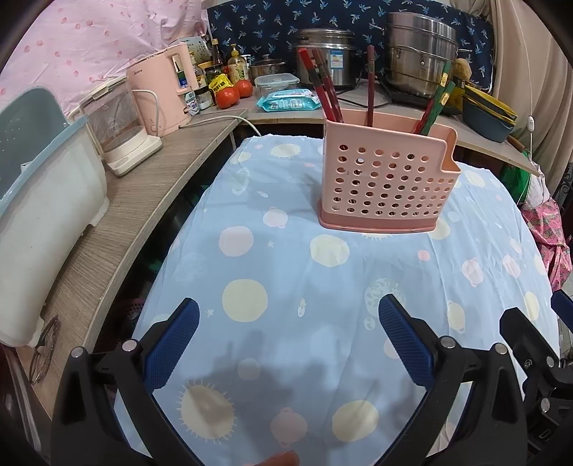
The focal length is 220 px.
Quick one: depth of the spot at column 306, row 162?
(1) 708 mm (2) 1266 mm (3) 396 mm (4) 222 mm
3
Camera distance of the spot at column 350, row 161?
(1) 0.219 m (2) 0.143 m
1
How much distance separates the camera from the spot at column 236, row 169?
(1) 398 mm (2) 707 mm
1
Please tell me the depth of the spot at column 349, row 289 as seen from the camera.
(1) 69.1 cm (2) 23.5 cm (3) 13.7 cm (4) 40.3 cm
2
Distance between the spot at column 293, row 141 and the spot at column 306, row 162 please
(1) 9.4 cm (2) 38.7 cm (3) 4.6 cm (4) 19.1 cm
1
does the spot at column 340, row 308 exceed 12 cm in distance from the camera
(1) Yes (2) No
1
